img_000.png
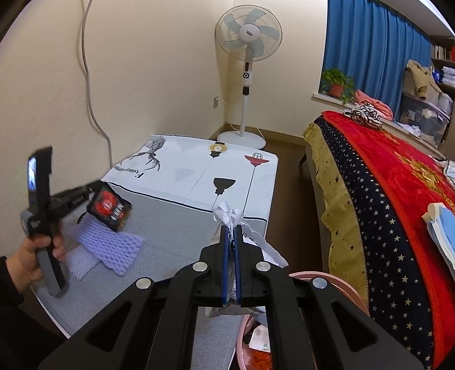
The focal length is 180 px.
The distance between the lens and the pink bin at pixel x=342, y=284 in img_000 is 10 inches.
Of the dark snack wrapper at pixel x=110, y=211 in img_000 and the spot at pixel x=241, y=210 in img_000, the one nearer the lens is the dark snack wrapper at pixel x=110, y=211 in img_000.
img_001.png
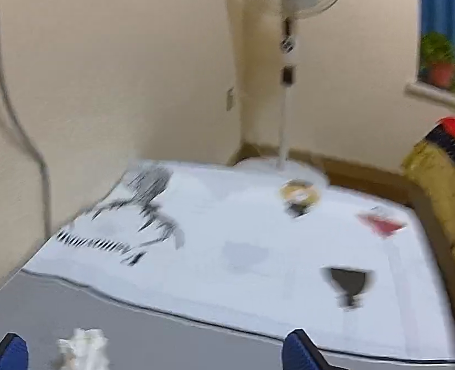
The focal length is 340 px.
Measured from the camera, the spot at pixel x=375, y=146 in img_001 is 57 inches away.
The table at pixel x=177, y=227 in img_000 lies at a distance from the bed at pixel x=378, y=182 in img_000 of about 18 inches.
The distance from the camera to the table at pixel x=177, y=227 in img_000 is 13 inches.
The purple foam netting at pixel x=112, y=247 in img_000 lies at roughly 10 inches from the camera.
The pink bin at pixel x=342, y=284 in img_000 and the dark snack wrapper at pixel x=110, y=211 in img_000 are 18 inches apart.
